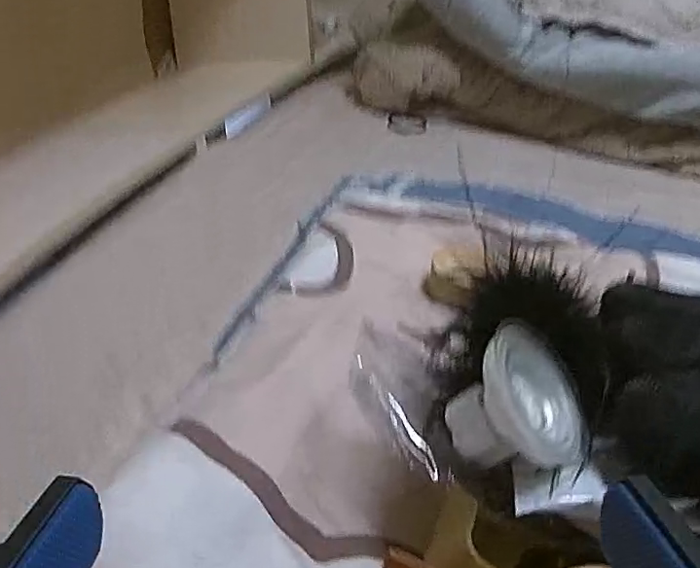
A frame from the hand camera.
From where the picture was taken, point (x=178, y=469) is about 22.5cm away.
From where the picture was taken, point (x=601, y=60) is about 61.0cm away.
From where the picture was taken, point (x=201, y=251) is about 43.5cm away.
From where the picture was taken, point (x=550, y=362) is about 20.5cm away.
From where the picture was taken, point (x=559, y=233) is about 44.0cm away.
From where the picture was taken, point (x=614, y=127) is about 65.8cm away.
